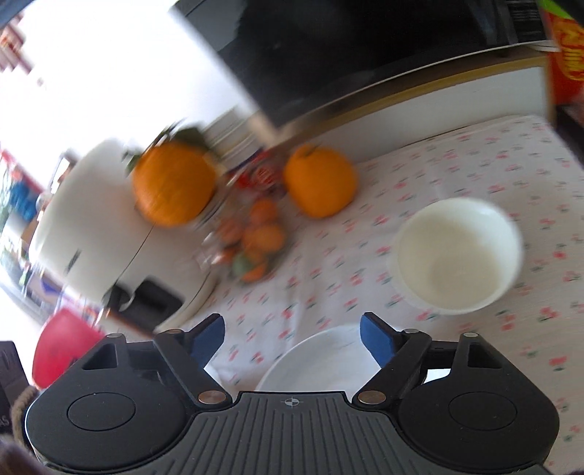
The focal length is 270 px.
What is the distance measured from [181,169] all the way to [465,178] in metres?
0.33

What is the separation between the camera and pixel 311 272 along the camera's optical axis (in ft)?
1.08

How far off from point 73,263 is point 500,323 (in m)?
0.50

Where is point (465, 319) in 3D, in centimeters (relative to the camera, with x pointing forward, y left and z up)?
(19.7, -15.0, -5.8)

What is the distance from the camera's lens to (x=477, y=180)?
266mm

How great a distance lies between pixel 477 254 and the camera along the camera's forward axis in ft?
0.73

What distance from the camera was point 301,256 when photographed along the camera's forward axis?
354 mm

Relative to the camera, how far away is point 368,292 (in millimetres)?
272

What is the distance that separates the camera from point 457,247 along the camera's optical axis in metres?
0.24

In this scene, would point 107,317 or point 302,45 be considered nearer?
point 302,45

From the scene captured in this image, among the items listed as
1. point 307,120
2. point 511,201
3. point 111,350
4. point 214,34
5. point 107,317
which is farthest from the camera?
point 307,120

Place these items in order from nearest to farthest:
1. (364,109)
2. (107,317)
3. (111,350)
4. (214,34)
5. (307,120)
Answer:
(111,350) < (214,34) < (107,317) < (364,109) < (307,120)

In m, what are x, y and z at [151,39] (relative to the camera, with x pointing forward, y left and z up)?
(0.427, 0.334, 0.500)

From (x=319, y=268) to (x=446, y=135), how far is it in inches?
10.92

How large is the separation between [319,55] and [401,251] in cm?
25.0

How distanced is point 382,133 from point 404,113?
0.162 feet

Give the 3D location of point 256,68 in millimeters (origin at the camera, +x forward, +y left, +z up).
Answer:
(286, 47, 233)

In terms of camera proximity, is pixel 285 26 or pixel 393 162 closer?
pixel 285 26

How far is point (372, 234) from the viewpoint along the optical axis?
1.029ft

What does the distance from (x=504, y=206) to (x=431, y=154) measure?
0.14m

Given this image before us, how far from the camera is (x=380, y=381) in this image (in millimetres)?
63

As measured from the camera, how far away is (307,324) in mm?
290

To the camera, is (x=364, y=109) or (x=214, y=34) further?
(x=364, y=109)
